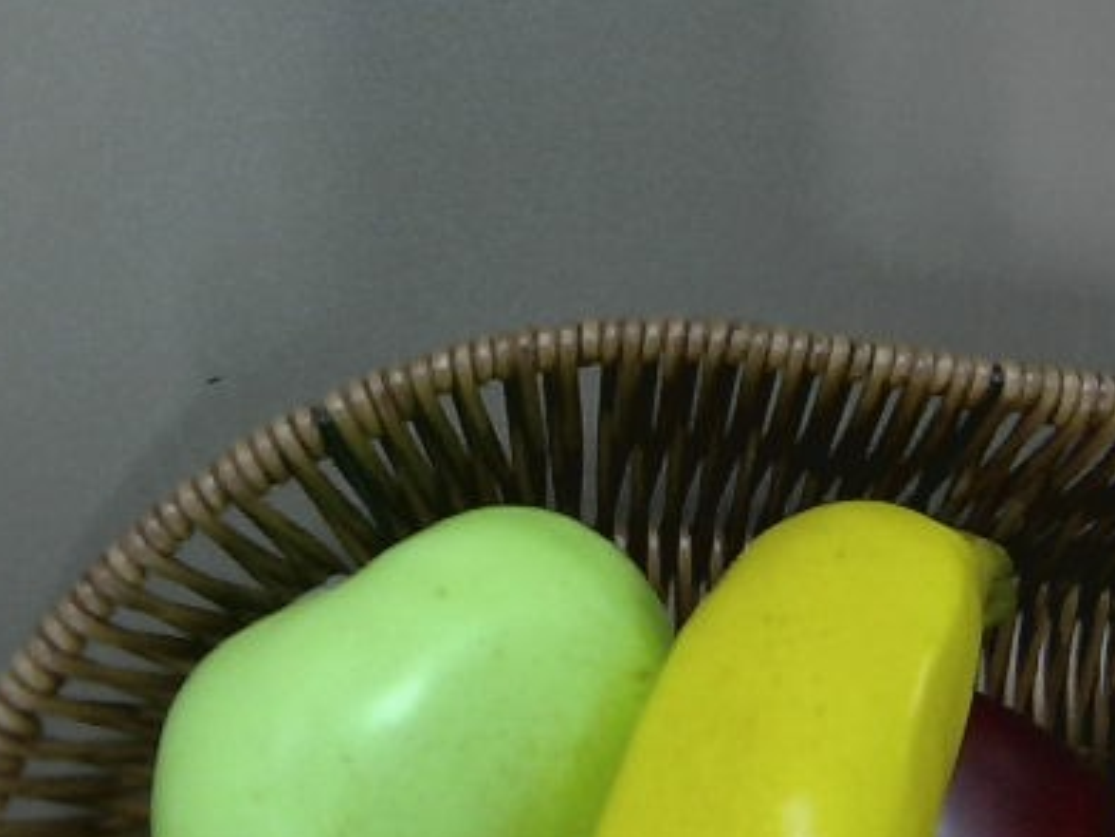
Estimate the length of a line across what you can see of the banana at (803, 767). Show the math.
Physical size: about 3.6 cm
Endpoints: (640, 722), (938, 806)
Size in pixels = sqrt((938 - 640)^2 + (806 - 722)^2) = 310 px
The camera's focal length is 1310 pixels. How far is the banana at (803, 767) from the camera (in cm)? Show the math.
Depth = focal length * physical size / size in pixels = 1310 * 3.6 / 310 = 15.2 cm
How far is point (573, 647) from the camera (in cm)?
16.7
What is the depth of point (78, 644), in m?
0.188
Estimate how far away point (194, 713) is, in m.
0.174
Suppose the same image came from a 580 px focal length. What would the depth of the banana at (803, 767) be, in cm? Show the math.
Depth = focal length * physical size / size in pixels = 580 * 3.6 / 310 = 6.7 cm
